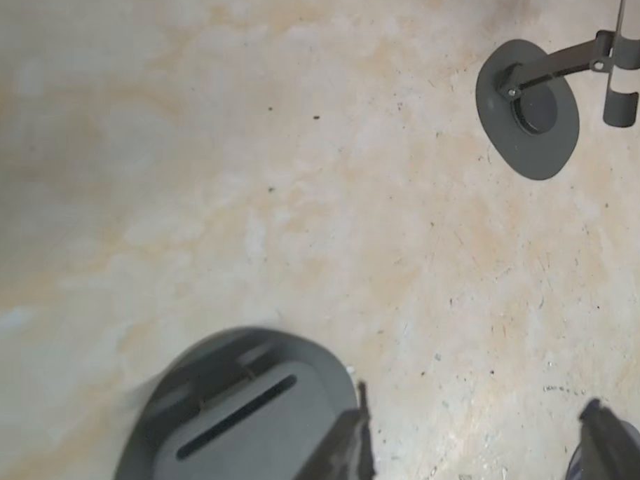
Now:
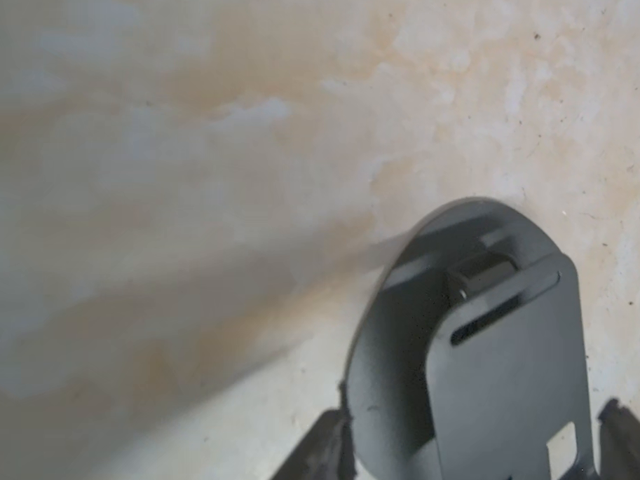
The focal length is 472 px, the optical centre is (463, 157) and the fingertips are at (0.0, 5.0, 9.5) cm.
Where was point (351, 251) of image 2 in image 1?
[105, 402]
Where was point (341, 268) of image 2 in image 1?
[96, 417]
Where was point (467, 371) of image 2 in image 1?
[199, 476]
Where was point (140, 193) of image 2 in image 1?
out of view
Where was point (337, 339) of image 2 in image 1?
[101, 473]
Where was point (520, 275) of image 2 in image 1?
[252, 385]
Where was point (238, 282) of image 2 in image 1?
out of view
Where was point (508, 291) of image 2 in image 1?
[238, 402]
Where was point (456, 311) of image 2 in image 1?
[180, 431]
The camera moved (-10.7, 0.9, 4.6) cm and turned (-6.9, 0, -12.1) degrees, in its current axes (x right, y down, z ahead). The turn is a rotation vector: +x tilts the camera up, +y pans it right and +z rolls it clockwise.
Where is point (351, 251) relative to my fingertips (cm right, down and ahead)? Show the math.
Same point in image 1: (105, 402)
Lens distortion: small
Corrected for the turn = (105, 402) rotated by (6.9, 0, 12.1) degrees = (85, 259)
Parallax in x = 85 - 351 = -266 px
Pixels from centre = 85 - 463 = -378 px
Depth = (focal length × move right - pixels from centre × move ahead) / parallax = (472 × (-10.7) - (-378) × 4.6) / (-266) = (-5050.4 - (-1738.8)) / (-266) = -3311.6 / (-266) = 12.4 cm
Right of the camera ≈ -2.9 cm
Down from the camera ≈ 2.3 cm
From the fingertips = (right, down, depth) - fingertips = (-2.9, 2.3, 12.4) - (0.0, 5.0, 9.5) = (-2.9, -2.7, 2.9) cm
Between the fingers? no
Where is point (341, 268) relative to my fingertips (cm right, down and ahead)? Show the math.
Same point in image 1: (96, 417)
Lens distortion: small
Corrected for the turn = (96, 417) rotated by (6.9, 0, 12.1) degrees = (75, 271)
Parallax in x = 75 - 341 = -266 px
Pixels from centre = 75 - 463 = -388 px
Depth = (focal length × move right - pixels from centre × move ahead) / parallax = (472 × (-10.7) - (-388) × 4.6) / (-266) = (-5050.4 - (-1784.8)) / (-266) = -3265.6 / (-266) = 12.3 cm
Right of the camera ≈ -3.2 cm
Down from the camera ≈ 2.7 cm
From the fingertips = (right, down, depth) - fingertips = (-3.2, 2.7, 12.3) - (0.0, 5.0, 9.5) = (-3.2, -2.3, 2.8) cm
Between the fingers? no
